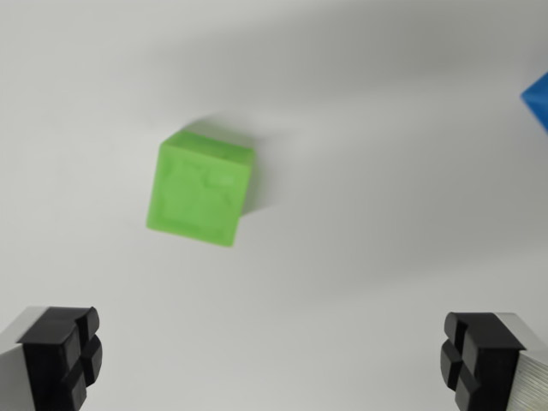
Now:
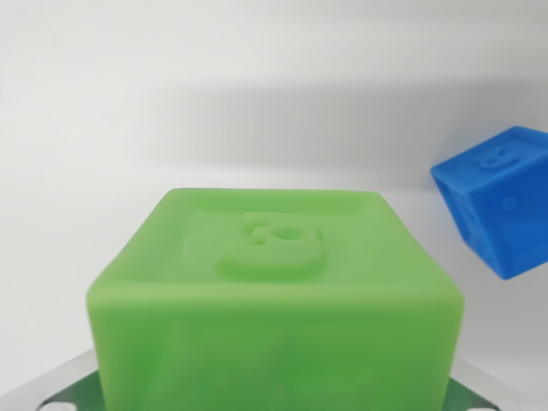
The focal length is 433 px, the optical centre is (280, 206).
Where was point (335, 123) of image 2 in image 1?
[432, 75]
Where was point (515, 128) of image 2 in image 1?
out of view
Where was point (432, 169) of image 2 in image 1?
[524, 93]
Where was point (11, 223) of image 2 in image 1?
hidden
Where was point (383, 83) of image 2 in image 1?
[467, 30]
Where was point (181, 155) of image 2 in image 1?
[306, 135]
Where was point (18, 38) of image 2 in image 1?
[160, 72]
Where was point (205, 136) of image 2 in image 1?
[323, 114]
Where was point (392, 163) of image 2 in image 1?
[488, 97]
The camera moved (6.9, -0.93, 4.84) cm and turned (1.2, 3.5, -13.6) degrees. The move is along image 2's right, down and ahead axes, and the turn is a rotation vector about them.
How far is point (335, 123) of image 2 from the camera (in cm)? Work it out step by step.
In image 1: (432, 75)
Lens distortion: small
Corrected for the turn = (432, 75) rotated by (-1.2, -3.5, 13.6) degrees = (427, 123)
Shift in x = 427 − 335 = 92 px
Pixels from centre = 427 − 280 = 147 px
Depth = (focal length × move right − pixels from centre × move ahead) ÷ shift = (433 × 6.9 − 147 × 4.84) ÷ 92 = (2987.7 − 711.48) ÷ 92 = 2276.22 ÷ 92 = 24.7 cm
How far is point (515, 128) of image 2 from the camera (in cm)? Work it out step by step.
In image 1: out of view, so can't triangulate
Depth ≈ 24.9 cm
